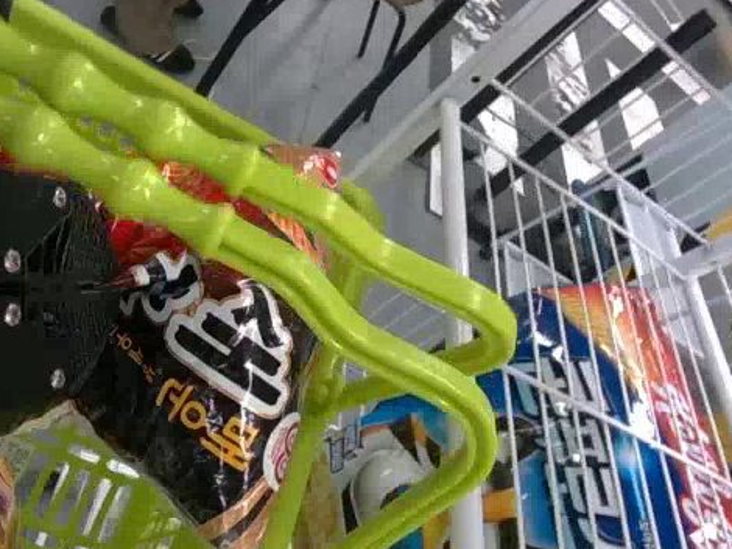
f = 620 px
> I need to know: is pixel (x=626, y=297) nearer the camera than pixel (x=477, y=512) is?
no
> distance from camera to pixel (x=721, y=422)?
about 0.422 m
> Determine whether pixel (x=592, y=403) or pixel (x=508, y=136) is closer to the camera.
pixel (x=592, y=403)
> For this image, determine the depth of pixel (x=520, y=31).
about 0.346 m
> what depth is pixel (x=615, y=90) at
about 1.846 m
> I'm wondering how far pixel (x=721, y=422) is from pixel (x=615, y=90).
about 1.636 m
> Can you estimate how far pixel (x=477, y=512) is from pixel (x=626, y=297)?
about 0.267 m
